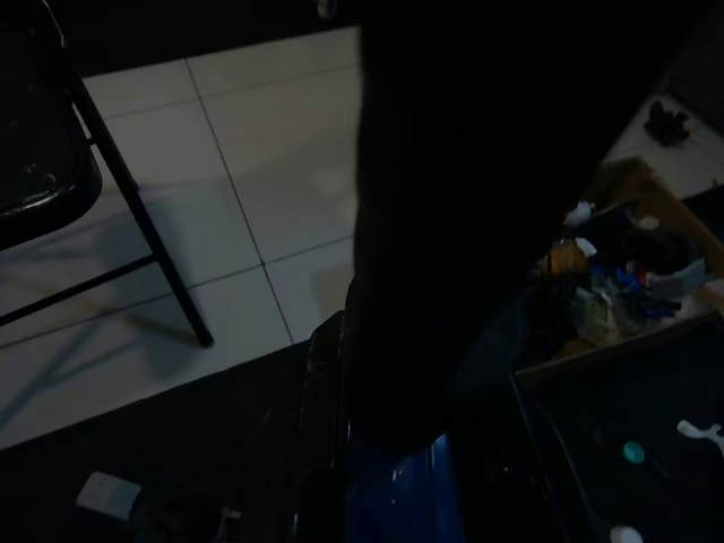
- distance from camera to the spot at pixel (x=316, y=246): 101.0 cm
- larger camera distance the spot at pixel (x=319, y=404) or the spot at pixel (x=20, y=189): the spot at pixel (x=20, y=189)
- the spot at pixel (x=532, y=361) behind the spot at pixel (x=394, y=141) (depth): 62.4 cm
